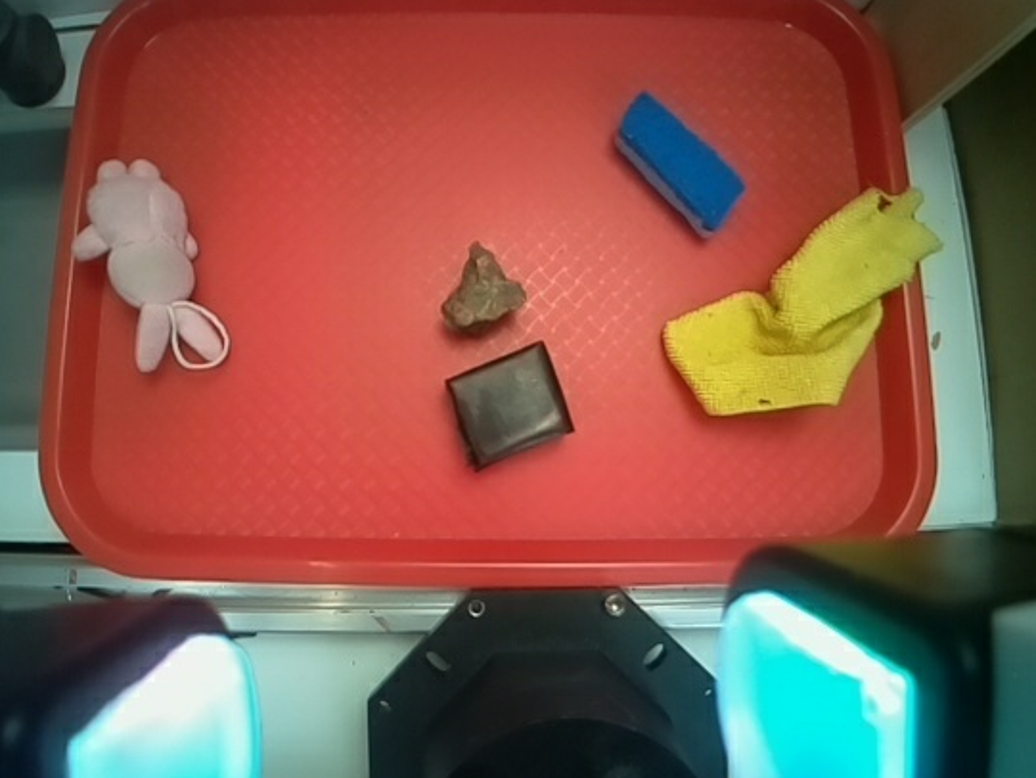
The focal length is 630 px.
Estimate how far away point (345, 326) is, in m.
0.29
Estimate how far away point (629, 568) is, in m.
0.27
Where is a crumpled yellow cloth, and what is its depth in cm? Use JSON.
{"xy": [795, 307], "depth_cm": 27.8}
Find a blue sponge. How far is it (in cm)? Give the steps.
Pixel: (680, 161)
Endpoints: (626, 112), (729, 215)
Span in the image = sqrt((729 - 626)^2 + (215 - 112)^2) = 146 px
True span ≈ 6.7 cm
Depth = focal length * true span / span in the image = 630 * 6.7 / 146 = 28.9 cm
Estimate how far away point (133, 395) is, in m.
0.29
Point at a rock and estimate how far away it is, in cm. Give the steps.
Pixel: (483, 288)
Endpoints: (468, 335), (501, 267)
Span in the image = sqrt((501 - 468)^2 + (335 - 267)^2) = 76 px
True span ≈ 3.4 cm
Depth = focal length * true span / span in the image = 630 * 3.4 / 76 = 28.2 cm
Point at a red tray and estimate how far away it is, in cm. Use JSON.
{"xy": [389, 474], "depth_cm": 28.5}
